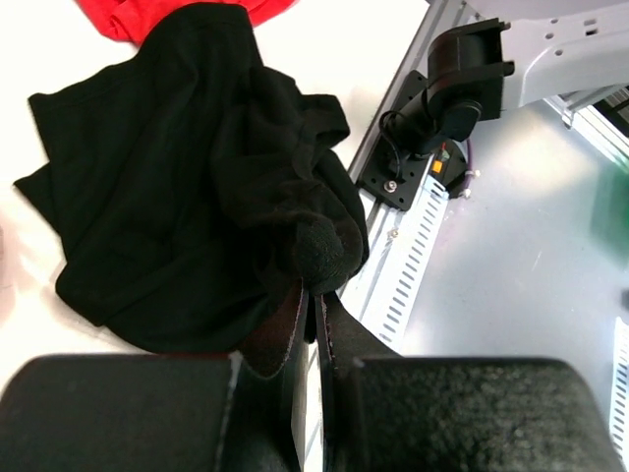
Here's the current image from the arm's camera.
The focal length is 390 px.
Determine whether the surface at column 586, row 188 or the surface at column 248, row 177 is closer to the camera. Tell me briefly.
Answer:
The surface at column 248, row 177 is closest.
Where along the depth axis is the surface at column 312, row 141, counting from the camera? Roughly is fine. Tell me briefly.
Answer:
The depth is 36 centimetres.
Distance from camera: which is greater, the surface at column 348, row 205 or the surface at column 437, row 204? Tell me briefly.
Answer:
The surface at column 437, row 204 sits farther back.
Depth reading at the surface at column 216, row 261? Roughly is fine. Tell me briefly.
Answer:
32 centimetres from the camera.
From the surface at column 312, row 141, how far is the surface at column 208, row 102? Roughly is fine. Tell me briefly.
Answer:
Around 10 centimetres, point to point.
